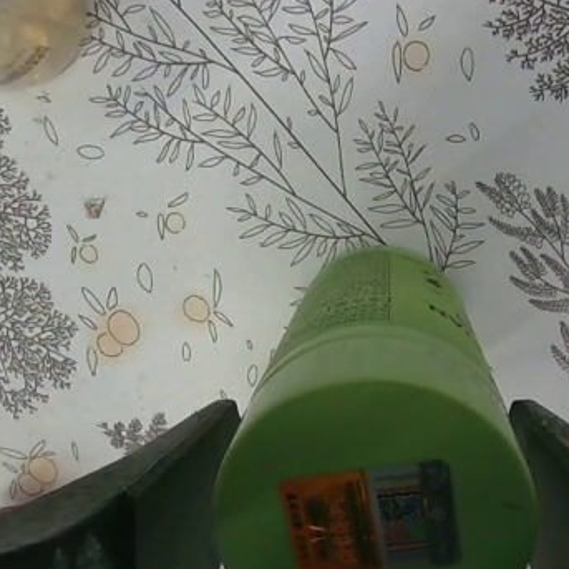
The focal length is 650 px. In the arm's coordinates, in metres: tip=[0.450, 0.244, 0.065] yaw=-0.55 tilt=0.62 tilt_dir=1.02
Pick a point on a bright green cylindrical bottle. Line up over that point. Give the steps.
Bright green cylindrical bottle: pixel (375, 496)
Where the gripper would land: (368, 418)
Error right in the image ≈ 0.002 m
Error up in the image ≈ 0.008 m, after correcting for the viewing angle (in raw pixels, the point is below the landing spot)
Image right, in the arm's axes = (cos(yaw), sin(yaw)) = (cos(-0.55), sin(-0.55)) = (0.853, -0.523)
Image up, in the arm's axes = (-sin(yaw), cos(yaw)) = (0.523, 0.853)
Move = error right × image right + error up × image up = 0.002 × (0.853, -0.523) + 0.008 × (0.523, 0.853) = (0.006, 0.006) m
Target = tip + move = (0.450, 0.244) + (0.006, 0.006) = (0.456, 0.250) m
Length of the move = √(0.006² + 0.006²) = 0.008 m
Already lined up (within 0.02 m)? 0.008 < 0.02, so yes
